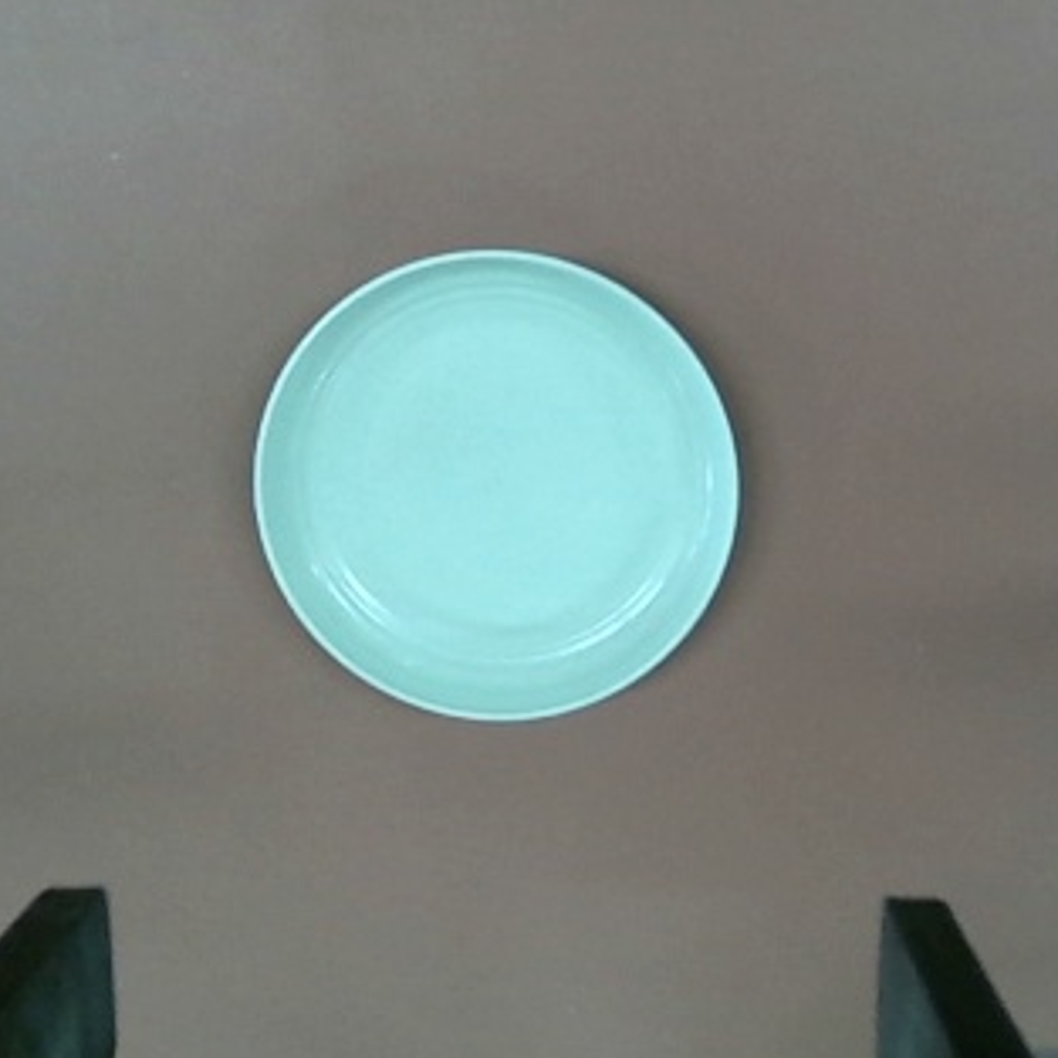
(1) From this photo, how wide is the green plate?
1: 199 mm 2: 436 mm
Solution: 1: 199 mm
